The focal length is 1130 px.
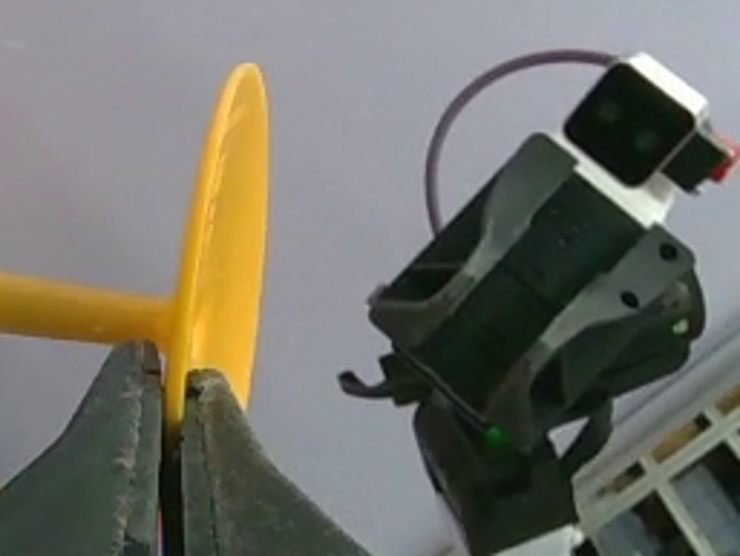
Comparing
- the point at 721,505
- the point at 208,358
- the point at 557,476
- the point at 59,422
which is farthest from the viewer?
the point at 721,505

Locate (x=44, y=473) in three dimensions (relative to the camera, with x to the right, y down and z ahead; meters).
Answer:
(-0.029, 0.017, 0.096)

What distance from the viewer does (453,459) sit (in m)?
0.564

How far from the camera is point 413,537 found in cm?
97.7

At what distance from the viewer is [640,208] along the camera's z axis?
0.473 m

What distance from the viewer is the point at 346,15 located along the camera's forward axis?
0.800 metres

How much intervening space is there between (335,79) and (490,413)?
44.2 centimetres

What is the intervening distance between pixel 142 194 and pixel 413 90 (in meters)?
0.213

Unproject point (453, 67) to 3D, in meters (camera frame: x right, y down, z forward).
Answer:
(0.057, -0.151, 0.825)

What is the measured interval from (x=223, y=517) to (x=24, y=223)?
0.781m

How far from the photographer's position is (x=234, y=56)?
800 millimetres

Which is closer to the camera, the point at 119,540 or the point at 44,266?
the point at 119,540

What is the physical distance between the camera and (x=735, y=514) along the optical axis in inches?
215.03

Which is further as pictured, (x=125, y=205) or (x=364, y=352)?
(x=364, y=352)

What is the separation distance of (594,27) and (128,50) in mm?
332

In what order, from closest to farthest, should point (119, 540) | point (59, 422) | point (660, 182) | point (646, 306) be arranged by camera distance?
point (119, 540)
point (646, 306)
point (660, 182)
point (59, 422)

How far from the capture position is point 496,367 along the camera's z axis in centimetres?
41.7

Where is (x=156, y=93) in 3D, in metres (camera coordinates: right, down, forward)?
(-0.155, -0.134, 0.803)

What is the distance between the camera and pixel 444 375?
43.1cm

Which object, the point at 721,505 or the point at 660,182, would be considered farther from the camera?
the point at 721,505

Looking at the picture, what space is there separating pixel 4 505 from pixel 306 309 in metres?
0.795

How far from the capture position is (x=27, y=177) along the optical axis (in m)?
0.814

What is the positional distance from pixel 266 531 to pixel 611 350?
35.9 cm
